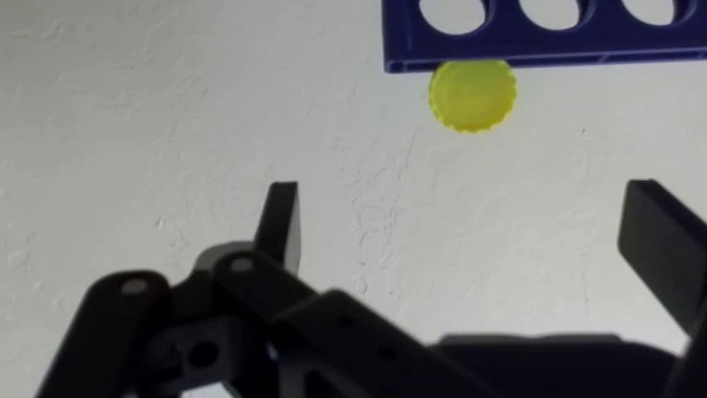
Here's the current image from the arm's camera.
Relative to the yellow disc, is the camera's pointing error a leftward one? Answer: Yes
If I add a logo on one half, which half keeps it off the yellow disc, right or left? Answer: Left
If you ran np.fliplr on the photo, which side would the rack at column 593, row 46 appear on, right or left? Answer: Left
